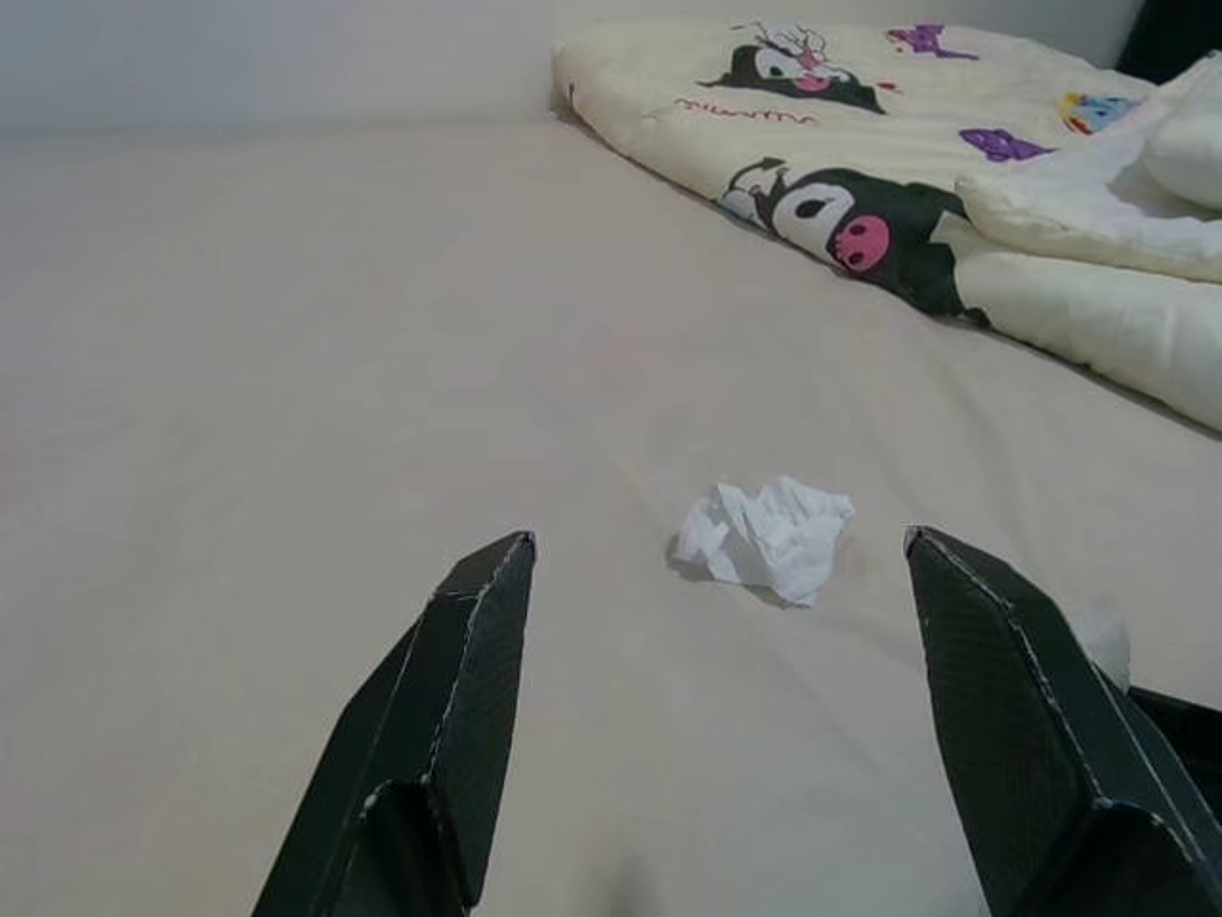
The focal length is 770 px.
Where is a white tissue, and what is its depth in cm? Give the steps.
Pixel: (770, 539)
Edges: (691, 508), (833, 554)
Span in the image = √((833 - 691)² + (554 - 508)²) = 149 px
Real span ≈ 5.7 cm
Distance from the camera = focal length · real span / span in the image = 770 · 5.7 / 149 = 29.5 cm
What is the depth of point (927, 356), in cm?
47.7
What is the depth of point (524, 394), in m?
0.396
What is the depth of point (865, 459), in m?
0.369
